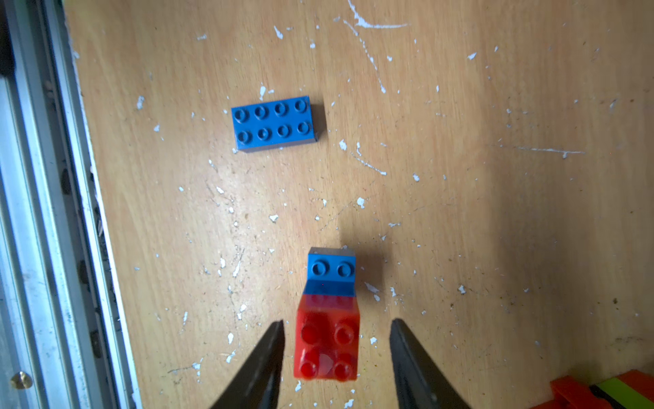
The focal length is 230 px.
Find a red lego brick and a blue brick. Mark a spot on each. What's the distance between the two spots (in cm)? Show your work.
Red lego brick: pixel (328, 314), depth ≈ 11.0 cm
Blue brick: pixel (271, 125), depth ≈ 18.1 cm
Offset in the image plane ≈ 11.6 cm
Depth offset = 18.1 − 11.0 = 7.1 cm
Total distance = √(offset in the image plane² + depth offset²) = √(11.6² + 7.1²) = 13.6 cm
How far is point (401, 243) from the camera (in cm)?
20.3
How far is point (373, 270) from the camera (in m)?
0.20
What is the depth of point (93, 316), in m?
0.23
